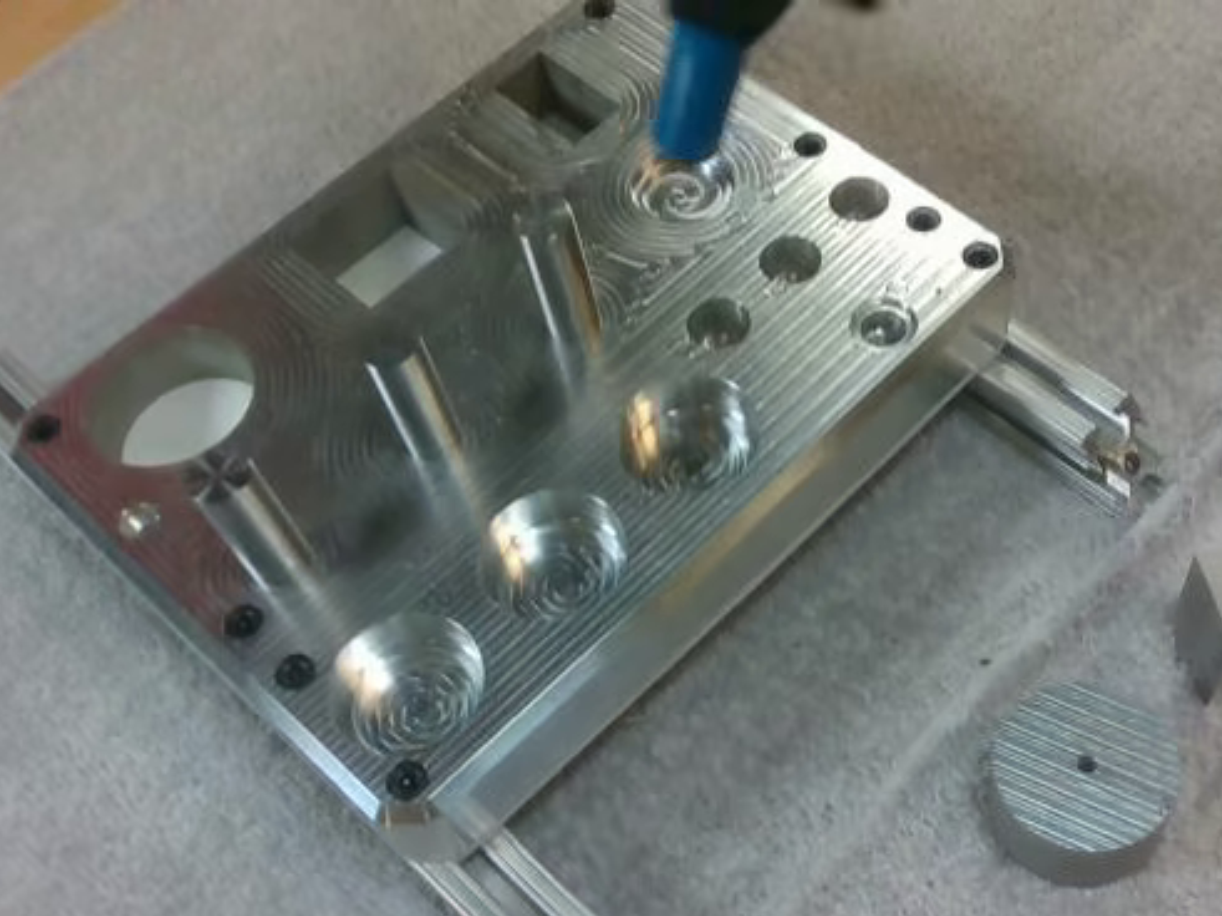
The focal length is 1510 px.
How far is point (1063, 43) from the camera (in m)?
0.564
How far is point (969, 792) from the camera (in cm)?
43.0
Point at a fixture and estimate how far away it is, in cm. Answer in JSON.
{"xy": [563, 499], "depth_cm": 41.8}
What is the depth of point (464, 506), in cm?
41.9
